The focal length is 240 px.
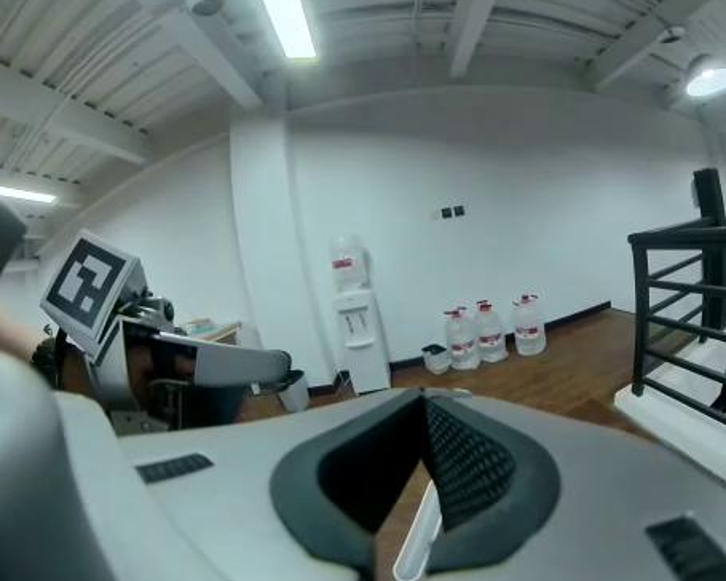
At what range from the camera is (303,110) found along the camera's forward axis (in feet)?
6.457

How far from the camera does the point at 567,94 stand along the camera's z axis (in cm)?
150.3

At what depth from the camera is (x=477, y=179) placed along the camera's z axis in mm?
1875

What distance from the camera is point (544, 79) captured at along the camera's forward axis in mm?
1510

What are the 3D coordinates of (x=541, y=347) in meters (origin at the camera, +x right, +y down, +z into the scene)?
(1.501, 0.532, 1.688)

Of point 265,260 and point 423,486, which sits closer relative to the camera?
point 423,486

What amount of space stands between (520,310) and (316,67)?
3.004 metres

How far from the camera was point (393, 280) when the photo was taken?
2121mm

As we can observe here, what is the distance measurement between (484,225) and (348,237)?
1.219m

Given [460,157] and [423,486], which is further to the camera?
[460,157]

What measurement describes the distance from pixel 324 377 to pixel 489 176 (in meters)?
2.349

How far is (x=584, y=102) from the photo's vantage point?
147.3 cm

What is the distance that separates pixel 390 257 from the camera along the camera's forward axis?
6.888ft

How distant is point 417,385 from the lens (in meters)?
1.883

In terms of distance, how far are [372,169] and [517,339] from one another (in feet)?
6.559

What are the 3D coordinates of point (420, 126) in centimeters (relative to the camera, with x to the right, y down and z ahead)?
(46.7, -150.0, 186.6)
